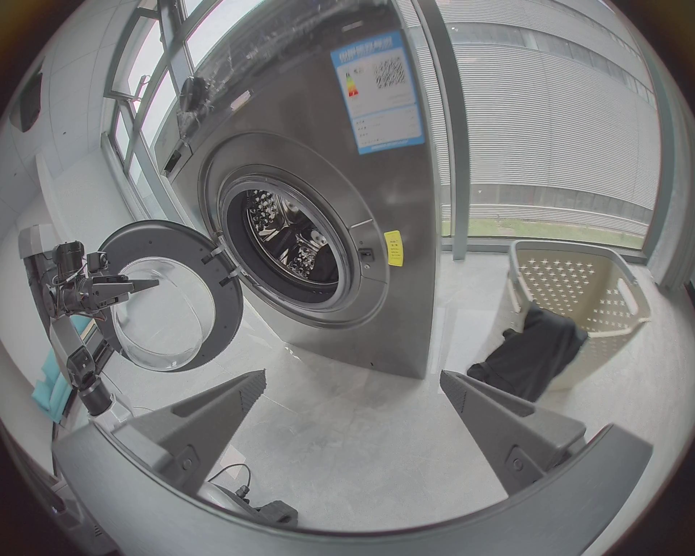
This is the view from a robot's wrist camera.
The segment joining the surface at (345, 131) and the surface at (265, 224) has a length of 55 cm.
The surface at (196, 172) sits 28 cm from the camera.
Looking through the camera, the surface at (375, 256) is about 27 cm away.
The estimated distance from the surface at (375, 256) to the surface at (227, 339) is 52 cm.
